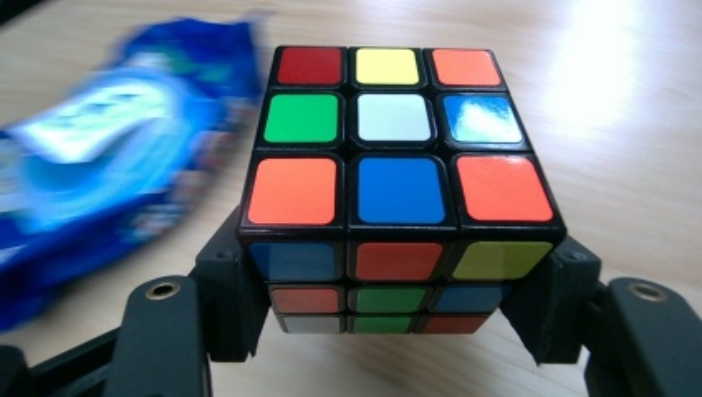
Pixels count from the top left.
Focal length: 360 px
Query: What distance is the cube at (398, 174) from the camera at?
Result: 2.7 inches
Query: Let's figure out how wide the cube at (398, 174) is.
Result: 2.2 inches
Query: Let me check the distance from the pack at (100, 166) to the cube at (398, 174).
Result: 6.6 inches
